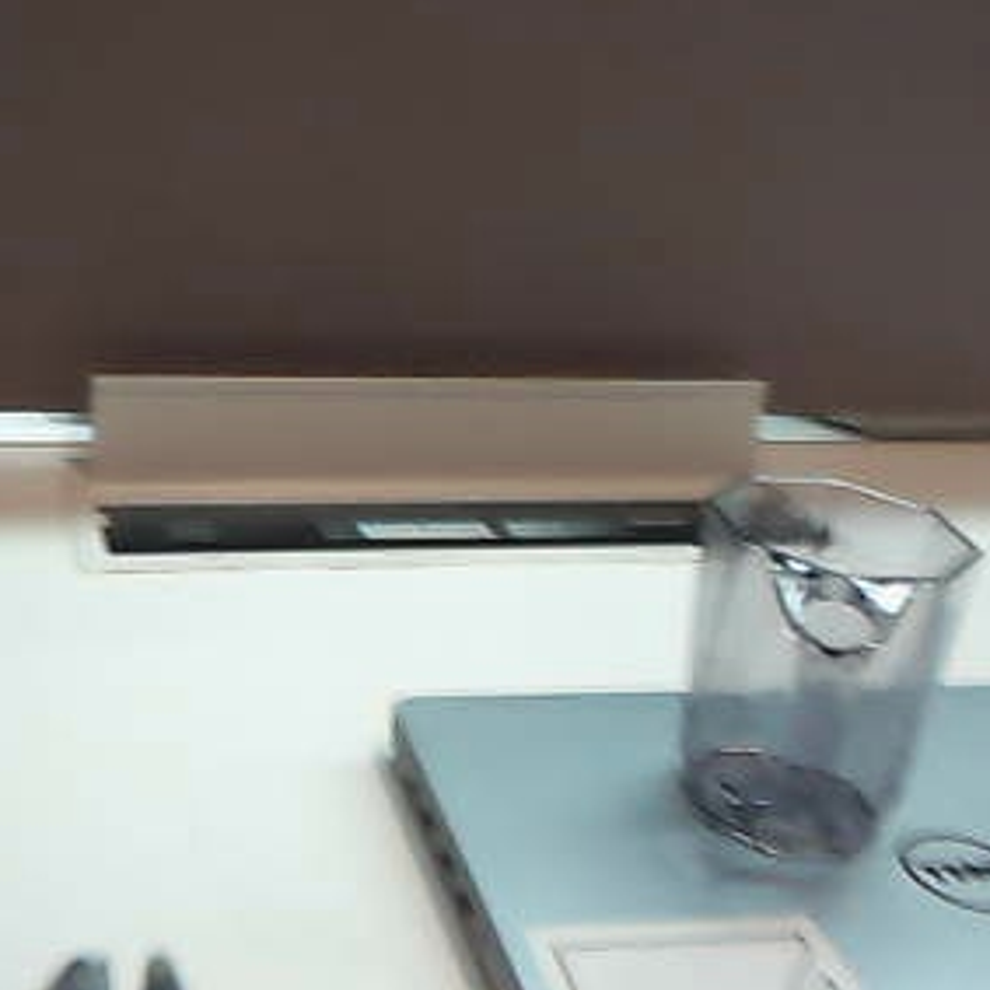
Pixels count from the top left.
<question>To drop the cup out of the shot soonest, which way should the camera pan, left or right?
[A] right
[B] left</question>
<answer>B</answer>
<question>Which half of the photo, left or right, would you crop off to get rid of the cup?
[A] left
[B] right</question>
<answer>B</answer>
